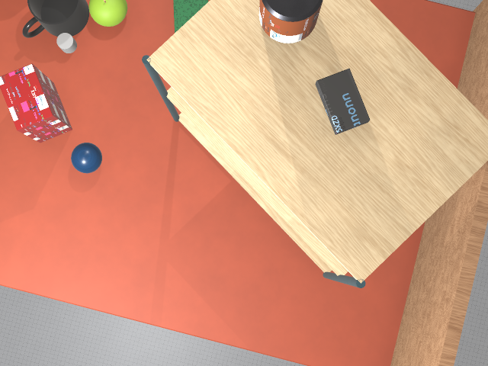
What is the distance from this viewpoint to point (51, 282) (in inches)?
60.83

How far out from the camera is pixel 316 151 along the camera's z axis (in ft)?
3.560

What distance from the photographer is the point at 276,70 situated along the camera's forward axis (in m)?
1.094

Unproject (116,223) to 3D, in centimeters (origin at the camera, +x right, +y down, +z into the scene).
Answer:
(-23.0, 7.3, 155.3)

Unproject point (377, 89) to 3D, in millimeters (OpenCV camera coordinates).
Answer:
(168, -118, 1091)

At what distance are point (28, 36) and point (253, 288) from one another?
0.601 m

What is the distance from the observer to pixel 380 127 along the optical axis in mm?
1087

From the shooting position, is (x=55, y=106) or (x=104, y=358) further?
(x=104, y=358)

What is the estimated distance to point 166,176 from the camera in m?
1.560

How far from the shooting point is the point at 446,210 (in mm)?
1398

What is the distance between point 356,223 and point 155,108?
607mm

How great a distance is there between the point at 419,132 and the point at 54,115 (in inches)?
24.93

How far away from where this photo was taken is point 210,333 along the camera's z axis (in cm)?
153.6

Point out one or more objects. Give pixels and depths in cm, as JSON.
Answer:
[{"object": "cylinder", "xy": [66, 43], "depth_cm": 154.5}]

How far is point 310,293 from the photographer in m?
1.542

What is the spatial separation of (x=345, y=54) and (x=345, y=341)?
62.6 centimetres

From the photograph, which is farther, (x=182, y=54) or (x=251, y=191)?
(x=251, y=191)

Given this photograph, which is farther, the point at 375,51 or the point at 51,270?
the point at 51,270
